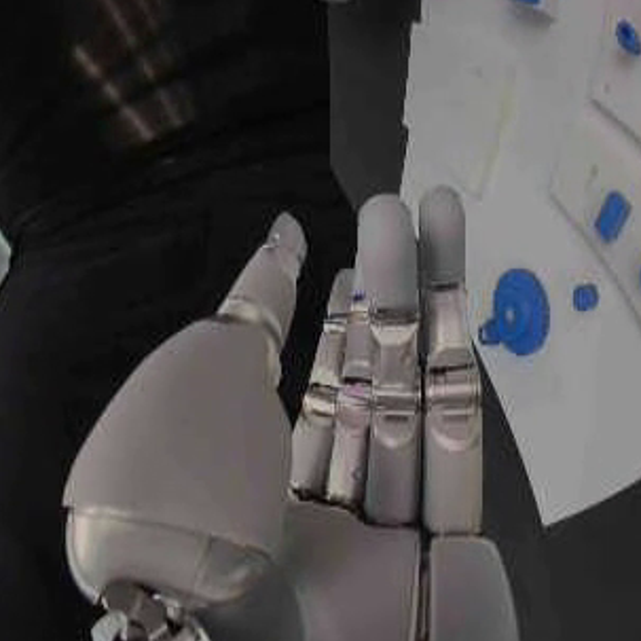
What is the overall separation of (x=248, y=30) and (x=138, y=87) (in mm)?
474

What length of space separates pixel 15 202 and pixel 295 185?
1.558 metres

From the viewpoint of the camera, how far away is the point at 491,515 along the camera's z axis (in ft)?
1.024

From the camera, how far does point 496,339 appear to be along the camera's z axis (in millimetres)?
244

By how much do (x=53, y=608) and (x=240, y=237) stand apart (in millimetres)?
1154

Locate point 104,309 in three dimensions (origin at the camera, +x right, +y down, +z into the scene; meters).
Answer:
(-0.800, -0.040, 0.882)

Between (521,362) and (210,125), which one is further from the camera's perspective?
(210,125)

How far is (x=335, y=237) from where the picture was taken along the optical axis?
98.1 centimetres

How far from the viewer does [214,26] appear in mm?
773

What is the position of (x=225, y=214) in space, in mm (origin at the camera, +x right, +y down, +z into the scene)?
(-366, -338, 1068)

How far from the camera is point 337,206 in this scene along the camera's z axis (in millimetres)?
1056

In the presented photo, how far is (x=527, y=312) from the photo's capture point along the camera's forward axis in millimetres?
203

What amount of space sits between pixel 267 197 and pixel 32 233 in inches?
58.00

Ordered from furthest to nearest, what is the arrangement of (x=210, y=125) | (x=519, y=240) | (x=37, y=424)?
1. (x=210, y=125)
2. (x=37, y=424)
3. (x=519, y=240)

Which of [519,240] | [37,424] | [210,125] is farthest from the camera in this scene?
[210,125]

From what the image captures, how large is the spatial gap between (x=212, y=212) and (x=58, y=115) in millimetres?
818

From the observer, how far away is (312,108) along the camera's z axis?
1.113 metres

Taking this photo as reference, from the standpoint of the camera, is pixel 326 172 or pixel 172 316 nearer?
pixel 172 316

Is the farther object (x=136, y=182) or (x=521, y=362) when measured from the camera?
(x=136, y=182)

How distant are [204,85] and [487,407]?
1.220 metres

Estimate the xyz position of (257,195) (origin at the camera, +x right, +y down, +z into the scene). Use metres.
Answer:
(-0.246, -0.406, 1.108)

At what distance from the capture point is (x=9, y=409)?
0.681 metres

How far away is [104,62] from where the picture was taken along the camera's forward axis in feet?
2.385
